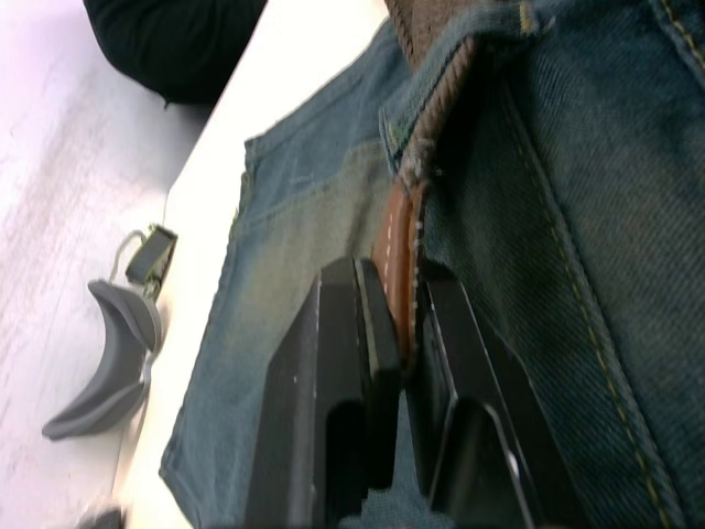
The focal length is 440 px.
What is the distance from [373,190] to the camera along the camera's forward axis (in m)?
0.187

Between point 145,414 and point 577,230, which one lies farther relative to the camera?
point 145,414

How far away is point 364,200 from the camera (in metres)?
0.192

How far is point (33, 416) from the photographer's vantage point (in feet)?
1.683

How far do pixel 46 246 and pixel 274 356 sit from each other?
70.4 cm

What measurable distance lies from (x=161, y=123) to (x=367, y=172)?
30.65 inches

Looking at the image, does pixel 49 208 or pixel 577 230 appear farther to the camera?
pixel 49 208

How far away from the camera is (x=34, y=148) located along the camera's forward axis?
0.681 m

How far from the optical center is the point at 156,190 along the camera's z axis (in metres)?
0.766

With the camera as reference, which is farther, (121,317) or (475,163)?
(121,317)

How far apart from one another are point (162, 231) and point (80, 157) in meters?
0.273

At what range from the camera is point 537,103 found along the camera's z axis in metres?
0.097

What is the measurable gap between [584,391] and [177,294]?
52.2 cm

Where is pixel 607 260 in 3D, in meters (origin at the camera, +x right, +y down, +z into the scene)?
(0.049, 0.000, 0.082)

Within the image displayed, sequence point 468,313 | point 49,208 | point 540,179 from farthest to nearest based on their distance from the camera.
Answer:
1. point 49,208
2. point 540,179
3. point 468,313

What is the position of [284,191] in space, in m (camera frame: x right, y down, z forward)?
(-0.044, -0.047, 0.287)

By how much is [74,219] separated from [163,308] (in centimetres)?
23.5

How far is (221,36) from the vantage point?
0.685 meters

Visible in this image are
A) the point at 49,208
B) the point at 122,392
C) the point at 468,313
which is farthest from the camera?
the point at 49,208

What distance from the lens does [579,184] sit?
8.9cm

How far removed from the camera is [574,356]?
83mm

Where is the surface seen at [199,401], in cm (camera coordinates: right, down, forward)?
(-11.2, 10.2, 31.9)

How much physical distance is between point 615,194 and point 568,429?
0.046 meters
